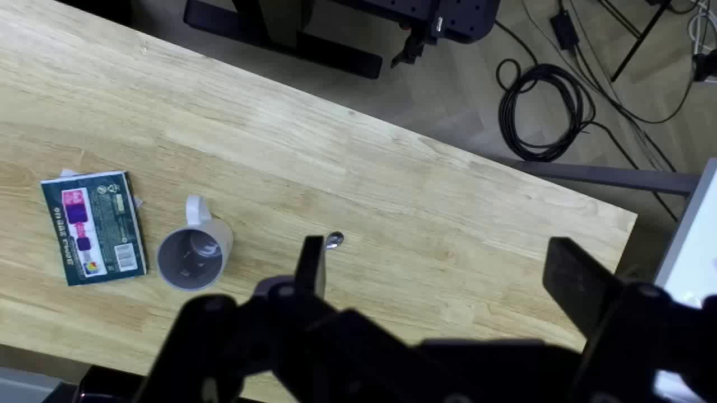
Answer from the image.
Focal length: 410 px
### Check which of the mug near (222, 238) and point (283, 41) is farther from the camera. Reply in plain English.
That would be point (283, 41).

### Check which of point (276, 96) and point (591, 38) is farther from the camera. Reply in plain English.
That would be point (591, 38).

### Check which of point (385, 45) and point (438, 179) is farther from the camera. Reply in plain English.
That would be point (385, 45).

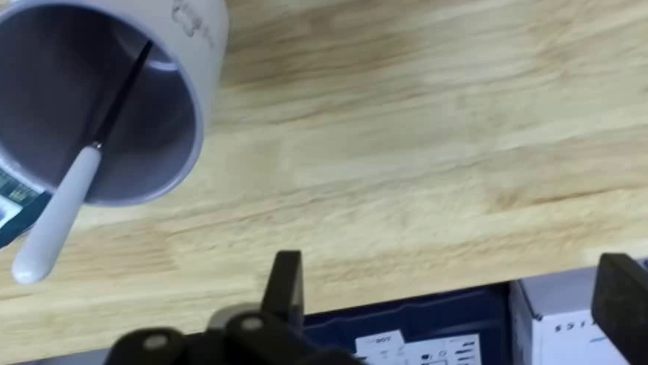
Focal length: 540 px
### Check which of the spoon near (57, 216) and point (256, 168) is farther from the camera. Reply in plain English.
That would be point (256, 168).

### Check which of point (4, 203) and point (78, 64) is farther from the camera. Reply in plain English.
That would be point (4, 203).

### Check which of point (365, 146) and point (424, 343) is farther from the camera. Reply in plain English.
That would be point (424, 343).

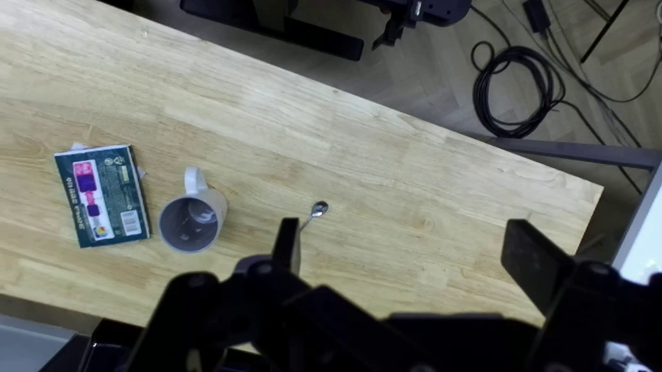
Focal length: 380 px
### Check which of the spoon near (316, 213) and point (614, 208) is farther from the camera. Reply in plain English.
That would be point (614, 208).

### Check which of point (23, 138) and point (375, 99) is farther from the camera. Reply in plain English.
That would be point (375, 99).

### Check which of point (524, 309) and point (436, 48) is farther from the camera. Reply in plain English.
That would be point (436, 48).

